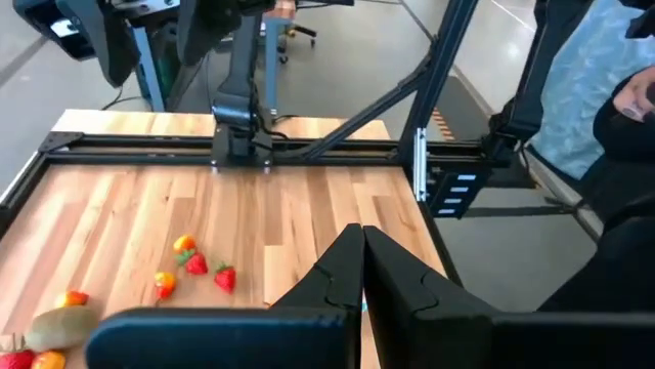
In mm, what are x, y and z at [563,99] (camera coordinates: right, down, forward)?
(1496, -558, 2097)

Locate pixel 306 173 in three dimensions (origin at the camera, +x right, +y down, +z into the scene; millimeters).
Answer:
(-50, -29, 716)

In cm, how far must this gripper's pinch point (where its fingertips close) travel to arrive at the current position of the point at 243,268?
47.0

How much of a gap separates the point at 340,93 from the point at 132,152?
215.4 cm

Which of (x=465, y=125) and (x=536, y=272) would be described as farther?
(x=465, y=125)

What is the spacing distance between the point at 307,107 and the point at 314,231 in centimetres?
197.7

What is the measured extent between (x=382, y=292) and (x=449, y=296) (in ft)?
0.063

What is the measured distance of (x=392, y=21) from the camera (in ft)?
13.221

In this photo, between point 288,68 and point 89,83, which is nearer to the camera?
point 89,83

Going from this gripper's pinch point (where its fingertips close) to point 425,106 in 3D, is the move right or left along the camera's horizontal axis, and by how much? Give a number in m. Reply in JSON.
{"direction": "right", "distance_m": 0.180}

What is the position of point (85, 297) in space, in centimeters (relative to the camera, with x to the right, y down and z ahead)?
(-34.4, 15.5, 46.2)

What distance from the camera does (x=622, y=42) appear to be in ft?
5.721

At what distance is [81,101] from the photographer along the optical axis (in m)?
2.191

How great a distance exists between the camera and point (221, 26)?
0.856ft

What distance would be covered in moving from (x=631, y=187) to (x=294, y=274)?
6.966ft

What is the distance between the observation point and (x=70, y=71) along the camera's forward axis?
2.422 meters

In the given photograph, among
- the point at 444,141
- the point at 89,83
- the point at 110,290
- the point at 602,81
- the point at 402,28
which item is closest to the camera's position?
the point at 110,290

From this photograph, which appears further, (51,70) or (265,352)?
(51,70)

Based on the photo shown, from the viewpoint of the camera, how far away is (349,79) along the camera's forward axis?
2835mm

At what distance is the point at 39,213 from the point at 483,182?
92.7cm

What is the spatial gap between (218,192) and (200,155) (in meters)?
0.102

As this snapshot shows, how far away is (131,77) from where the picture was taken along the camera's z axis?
2457 millimetres

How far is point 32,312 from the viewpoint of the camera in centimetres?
44.9

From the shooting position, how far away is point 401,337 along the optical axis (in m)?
0.066

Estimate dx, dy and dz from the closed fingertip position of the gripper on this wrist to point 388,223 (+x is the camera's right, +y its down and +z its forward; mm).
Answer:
(105, 52, 539)

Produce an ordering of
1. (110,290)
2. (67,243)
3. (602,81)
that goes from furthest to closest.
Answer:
(602,81), (67,243), (110,290)

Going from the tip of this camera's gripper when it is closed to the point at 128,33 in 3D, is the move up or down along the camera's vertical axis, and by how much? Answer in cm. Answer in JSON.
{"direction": "up", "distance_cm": 14.2}
